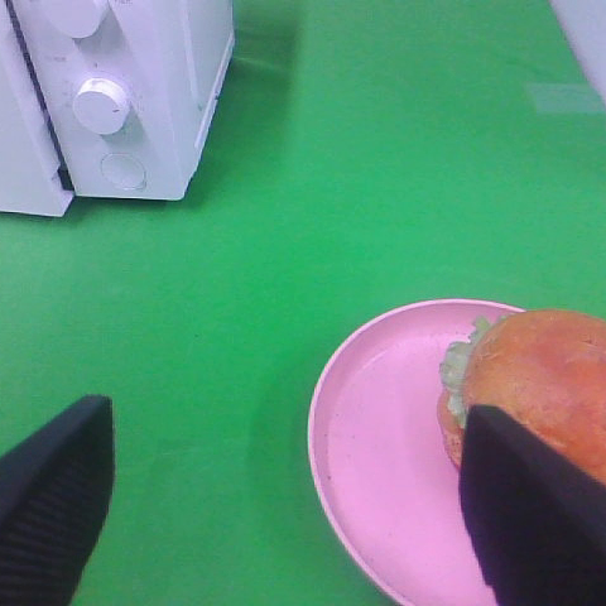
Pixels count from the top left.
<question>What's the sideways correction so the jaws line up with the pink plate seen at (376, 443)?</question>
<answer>right by 5.4 cm</answer>
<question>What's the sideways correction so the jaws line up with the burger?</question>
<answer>right by 12.5 cm</answer>
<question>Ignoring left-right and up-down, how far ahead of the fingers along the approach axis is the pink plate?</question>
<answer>21.7 cm</answer>
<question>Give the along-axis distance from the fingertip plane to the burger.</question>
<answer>15.2 cm</answer>
